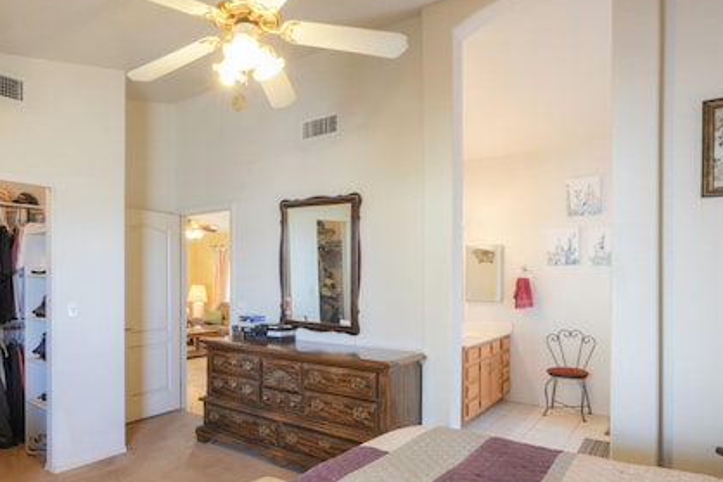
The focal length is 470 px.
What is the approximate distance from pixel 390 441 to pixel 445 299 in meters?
1.31

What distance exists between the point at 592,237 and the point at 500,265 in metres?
0.94

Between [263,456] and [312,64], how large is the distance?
3.04 m

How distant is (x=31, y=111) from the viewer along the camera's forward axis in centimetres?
309

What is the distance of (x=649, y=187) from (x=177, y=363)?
415 cm

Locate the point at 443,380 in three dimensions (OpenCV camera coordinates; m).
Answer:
(0.51, 0.90, 2.97)

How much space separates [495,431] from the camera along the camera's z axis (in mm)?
4158

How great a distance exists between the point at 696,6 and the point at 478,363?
2.96 metres

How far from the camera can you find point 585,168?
502 cm

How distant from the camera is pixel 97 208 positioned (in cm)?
334

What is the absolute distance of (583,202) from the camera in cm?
498

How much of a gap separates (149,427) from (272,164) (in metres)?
2.56

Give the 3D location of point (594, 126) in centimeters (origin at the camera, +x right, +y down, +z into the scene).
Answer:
(216, -104, 473)

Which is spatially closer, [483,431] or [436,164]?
[436,164]

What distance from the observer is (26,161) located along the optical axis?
302cm

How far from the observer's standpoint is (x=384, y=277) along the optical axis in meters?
3.34

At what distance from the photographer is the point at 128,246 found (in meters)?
4.21

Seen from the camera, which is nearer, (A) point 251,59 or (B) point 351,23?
(A) point 251,59

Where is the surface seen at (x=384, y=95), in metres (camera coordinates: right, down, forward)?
(0.15, -1.00, 3.43)

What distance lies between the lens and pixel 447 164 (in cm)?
296

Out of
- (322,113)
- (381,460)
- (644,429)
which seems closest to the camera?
(381,460)

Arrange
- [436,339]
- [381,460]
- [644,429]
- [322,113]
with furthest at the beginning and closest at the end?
[322,113] → [436,339] → [644,429] → [381,460]

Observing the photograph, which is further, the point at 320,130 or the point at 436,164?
the point at 320,130
